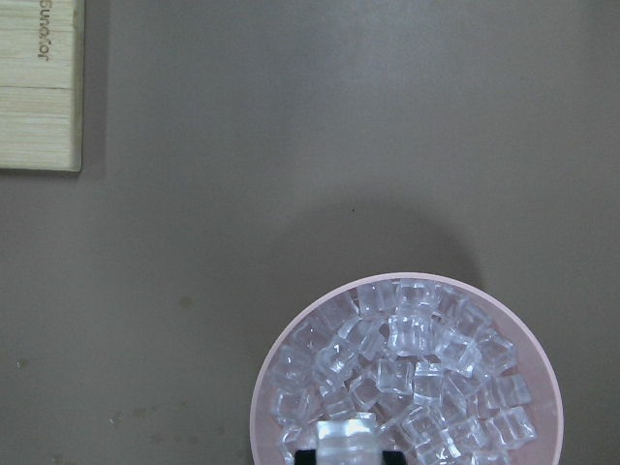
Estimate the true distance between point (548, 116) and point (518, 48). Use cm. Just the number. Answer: 6.0
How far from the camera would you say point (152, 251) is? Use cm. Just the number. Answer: 37.8
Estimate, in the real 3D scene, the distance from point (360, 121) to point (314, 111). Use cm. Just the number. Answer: 3.9
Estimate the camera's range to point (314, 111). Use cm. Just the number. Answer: 36.8
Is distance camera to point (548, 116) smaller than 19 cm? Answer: no
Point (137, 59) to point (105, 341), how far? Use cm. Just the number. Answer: 23.9
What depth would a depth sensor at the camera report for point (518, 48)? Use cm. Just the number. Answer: 36.1
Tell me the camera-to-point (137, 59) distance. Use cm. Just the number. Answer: 36.8
